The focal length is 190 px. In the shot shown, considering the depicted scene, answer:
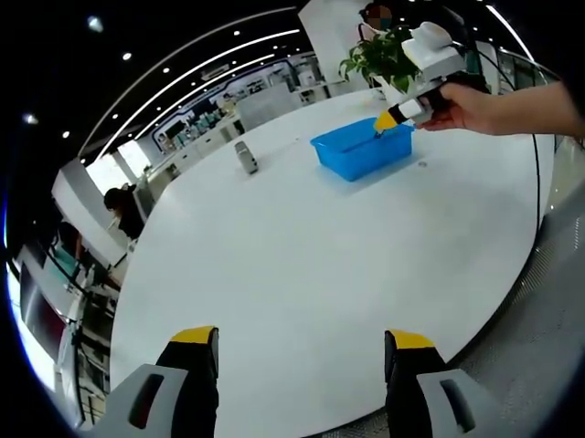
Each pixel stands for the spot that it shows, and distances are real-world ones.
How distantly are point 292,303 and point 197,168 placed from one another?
86.5 cm

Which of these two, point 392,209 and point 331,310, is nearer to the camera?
point 331,310

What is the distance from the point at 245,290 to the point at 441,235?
0.807 feet

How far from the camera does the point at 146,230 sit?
0.551 meters

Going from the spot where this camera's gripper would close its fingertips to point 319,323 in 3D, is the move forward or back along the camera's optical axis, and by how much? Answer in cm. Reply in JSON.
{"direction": "forward", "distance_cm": 5.8}

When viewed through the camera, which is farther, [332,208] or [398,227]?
[332,208]

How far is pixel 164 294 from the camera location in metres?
0.280

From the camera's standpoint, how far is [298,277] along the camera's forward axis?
0.710 feet

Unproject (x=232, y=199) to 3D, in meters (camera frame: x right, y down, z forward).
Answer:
(-0.159, -0.083, 0.404)

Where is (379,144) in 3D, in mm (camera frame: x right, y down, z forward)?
(121, -148, 268)

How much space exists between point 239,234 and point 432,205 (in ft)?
0.966

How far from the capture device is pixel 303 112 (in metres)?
0.788

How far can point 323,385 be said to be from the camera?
0.131 metres

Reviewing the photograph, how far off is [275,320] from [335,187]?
219 millimetres

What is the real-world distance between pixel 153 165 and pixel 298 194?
19.636 feet

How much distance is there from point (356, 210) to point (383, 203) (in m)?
0.039

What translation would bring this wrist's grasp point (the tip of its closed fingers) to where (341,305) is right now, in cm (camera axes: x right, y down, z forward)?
(3.3, 0.8, 6.2)

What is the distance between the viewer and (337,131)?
0.342 metres

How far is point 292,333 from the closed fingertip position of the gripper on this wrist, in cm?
7.1

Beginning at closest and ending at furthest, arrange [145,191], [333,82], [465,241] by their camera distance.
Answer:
1. [465,241]
2. [145,191]
3. [333,82]

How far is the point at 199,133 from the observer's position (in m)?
4.182

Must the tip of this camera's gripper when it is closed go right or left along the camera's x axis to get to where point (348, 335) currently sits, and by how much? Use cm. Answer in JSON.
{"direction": "right", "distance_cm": 3.7}

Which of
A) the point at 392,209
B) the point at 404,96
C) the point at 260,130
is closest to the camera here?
the point at 392,209

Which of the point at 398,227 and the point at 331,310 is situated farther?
the point at 398,227

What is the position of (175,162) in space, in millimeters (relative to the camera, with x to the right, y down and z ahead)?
(-1814, -1042, 2130)

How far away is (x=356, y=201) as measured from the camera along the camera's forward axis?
0.266 metres

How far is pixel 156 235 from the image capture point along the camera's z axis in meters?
0.468
